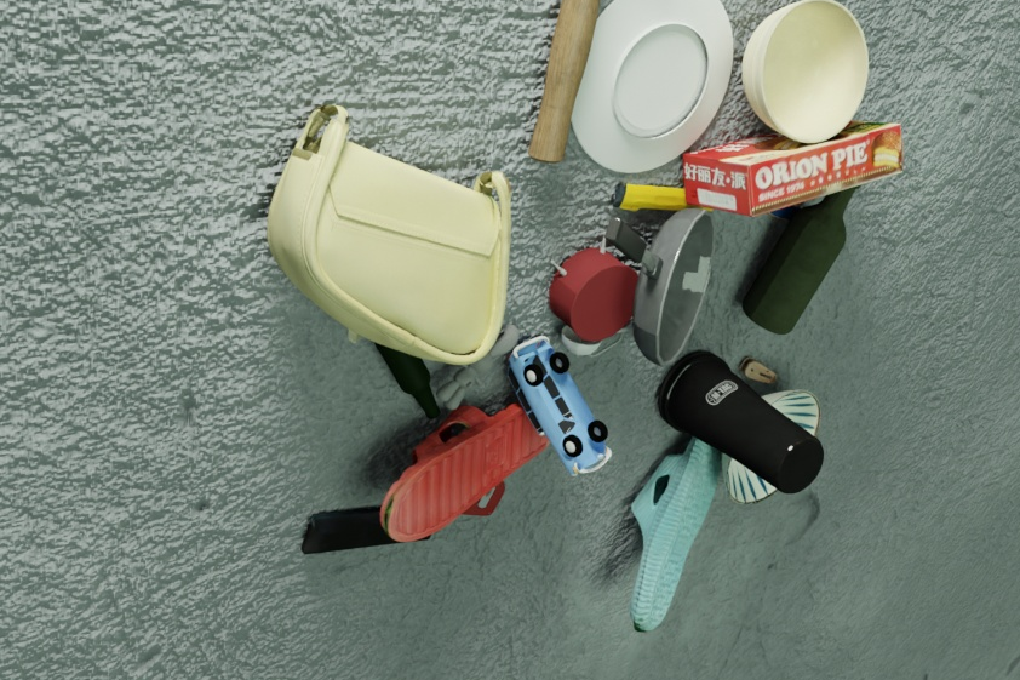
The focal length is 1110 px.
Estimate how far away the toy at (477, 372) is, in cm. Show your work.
Endpoints: (439, 404), (519, 331)
Actual span ≈ 11.1 cm
Span in pixels = √((519 − 439)² + (404 − 331)²) = 108 px
Depth = focal length × actual span ÷ span in pixels = 1110 × 11.1 ÷ 108 = 114.1 cm
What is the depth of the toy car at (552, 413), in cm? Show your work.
Endpoints: (522, 341), (594, 471)
Actual span ≈ 15.8 cm
Span in pixels = √((594 − 522)² + (471 − 341)²) = 149 px
Depth = focal length × actual span ÷ span in pixels = 1110 × 15.8 ÷ 149 = 117.7 cm
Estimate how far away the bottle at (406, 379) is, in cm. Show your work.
Endpoints: (383, 346), (431, 420)
Actual span ≈ 8.7 cm
Span in pixels = √((431 − 383)² + (420 − 346)²) = 88 px
Depth = focal length × actual span ÷ span in pixels = 1110 × 8.7 ÷ 88 = 109.7 cm
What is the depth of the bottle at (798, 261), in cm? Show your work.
Endpoints: (853, 188), (767, 331)
Actual span ≈ 20.2 cm
Span in pixels = √((853 − 767)² + (331 − 188)²) = 167 px
Depth = focal length × actual span ÷ span in pixels = 1110 × 20.2 ÷ 167 = 134.3 cm
